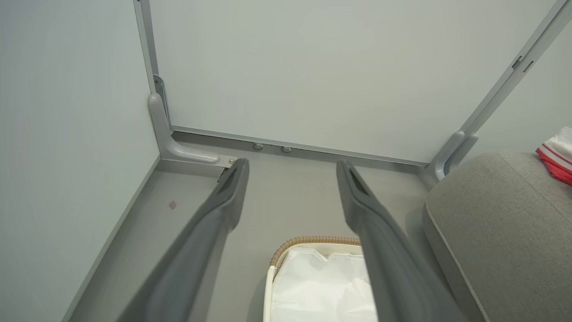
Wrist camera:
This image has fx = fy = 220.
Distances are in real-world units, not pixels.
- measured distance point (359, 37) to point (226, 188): 58.0cm
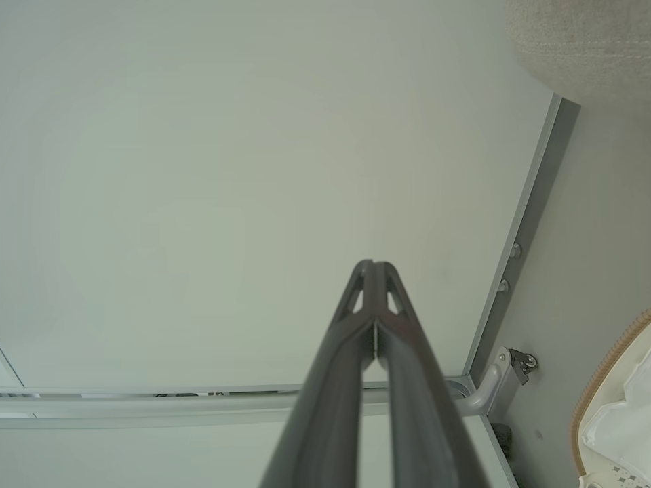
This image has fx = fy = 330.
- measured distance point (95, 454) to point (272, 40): 88.6cm
